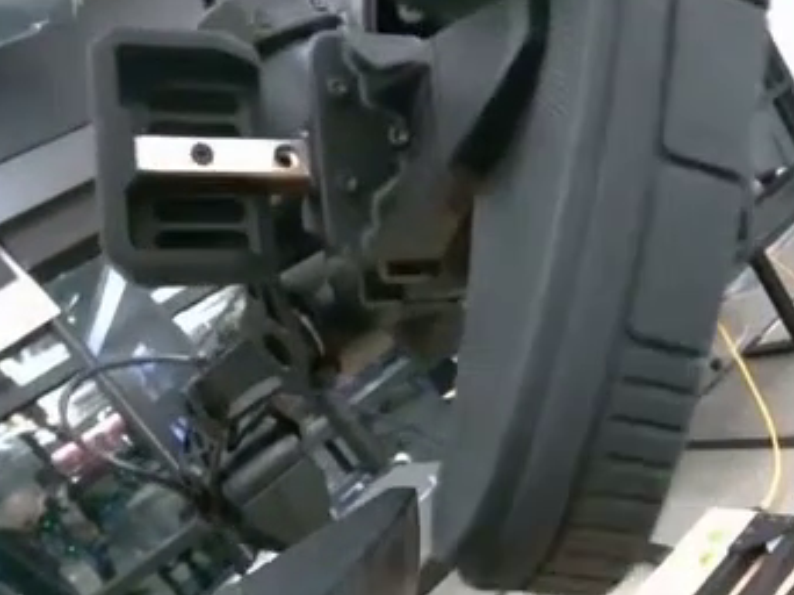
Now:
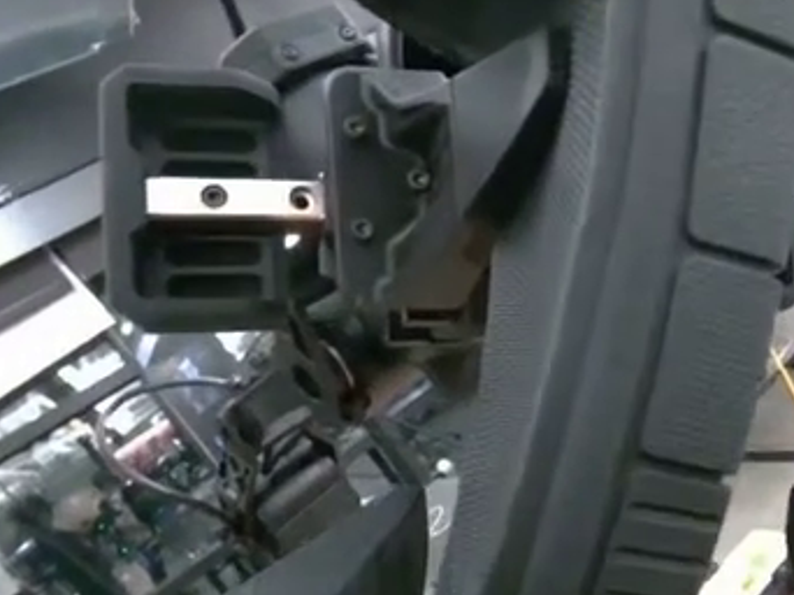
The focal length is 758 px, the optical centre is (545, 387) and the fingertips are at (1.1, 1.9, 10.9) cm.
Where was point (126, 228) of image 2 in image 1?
[119, 184]
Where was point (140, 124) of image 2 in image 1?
[127, 85]
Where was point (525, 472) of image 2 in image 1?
[529, 364]
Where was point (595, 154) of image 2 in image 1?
[585, 85]
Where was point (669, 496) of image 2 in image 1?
[655, 370]
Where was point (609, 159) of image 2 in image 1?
[597, 89]
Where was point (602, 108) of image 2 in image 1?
[590, 45]
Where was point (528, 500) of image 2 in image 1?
[533, 381]
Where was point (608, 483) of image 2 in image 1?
[602, 366]
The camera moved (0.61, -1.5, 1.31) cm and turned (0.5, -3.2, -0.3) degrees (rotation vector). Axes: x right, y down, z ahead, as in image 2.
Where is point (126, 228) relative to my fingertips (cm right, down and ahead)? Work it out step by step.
Same point in image 1: (119, 184)
Lens distortion: small
With the camera's turn undone = (119, 184) rotated by (-0.5, 3.2, 0.3) degrees = (175, 195)
Parallax in x = 175 − 126 = 49 px
Pixels from centre = 175 − 545 = -370 px
Depth = (focal length × move right − pixels from centre × move ahead) / parallax = (758 × 0.61 − (-370) × 1.31) / 49 = (462.38 − (-484.7)) / 49 = 947.08 / 49 = 19.3 cm
Right of the camera = (x − centre x) × depth / focal length = (126 − 545) × 19.3 / 758 = -10.7 cm
Down from the camera = (y − centre y) × depth / focal length = (228 − 387) × 19.3 / 758 = -4.0 cm
From the fingertips = (right, down, depth) − fingertips = (-10.7, -4.0, 19.3) − (1.1, 1.9, 10.9) = (-11.8, -5.9, 8.4) cm
If I closed now, would that point be between the fingertips? no
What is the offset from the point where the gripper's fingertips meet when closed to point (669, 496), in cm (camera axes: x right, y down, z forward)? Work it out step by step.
Same point in image 1: (655, 370)
Lens distortion: small
With the camera's turn undone = (655, 370) rotated by (-0.5, 3.2, 0.3) degrees = (699, 377)
Parallax in y = 377 − 496 = -119 px
Pixels from centre = 377 − 387 = -10 px
Depth = (focal length × move down − pixels from centre × move ahead) / parallax = (758 × (-1.5) − (-10) × 1.31) / (-119) = (-1137 − (-13.1)) / (-119) = -1123.9 / (-119) = 9.4 cm
Right of the camera = (x − centre x) × depth / focal length = (669 − 545) × 9.4 / 758 = 1.5 cm
Down from the camera = (y − centre y) × depth / focal length = (496 − 387) × 9.4 / 758 = 1.4 cm
From the fingertips = (right, down, depth) − fingertips = (1.5, 1.4, 9.4) − (1.1, 1.9, 10.9) = (0.4, -0.5, -1.5) cm
If I closed now, would that point be between the fingertips? yes
